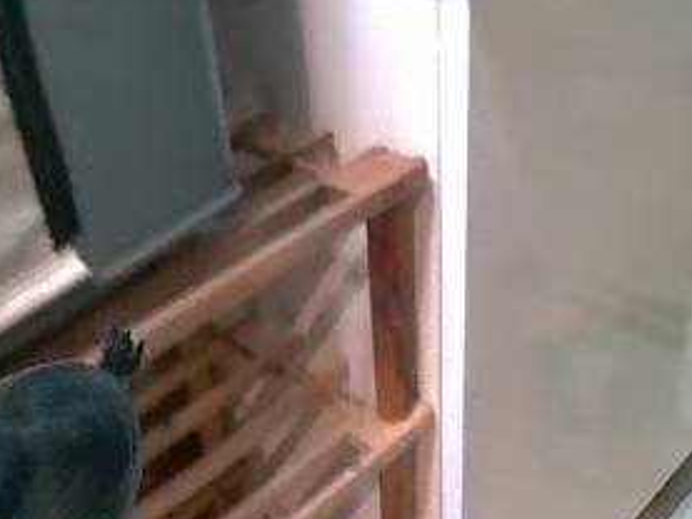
What's the distance between pixel (121, 487) and pixel (346, 56)?
A: 0.243 m
B: 0.426 m
C: 0.746 m
D: 1.306 m

B: 0.426 m

Which sits in front relative to the camera, pixel (198, 13) or pixel (331, 86)?
A: pixel (331, 86)
B: pixel (198, 13)

B: pixel (198, 13)

Which of pixel (281, 370) and pixel (346, 230) is at the greater distance from the camera?
A: pixel (281, 370)
B: pixel (346, 230)

A: pixel (281, 370)

Is pixel (346, 56) less than 0.3 m from the camera?
A: No
B: Yes

A: No

Compute the depth of pixel (658, 353) in camera coordinates.
A: 1.612 m
B: 3.277 m
C: 0.390 m
D: 0.793 m

D: 0.793 m

Pixel (121, 487) — depth?
A: 0.047 m
B: 0.090 m

B: 0.090 m

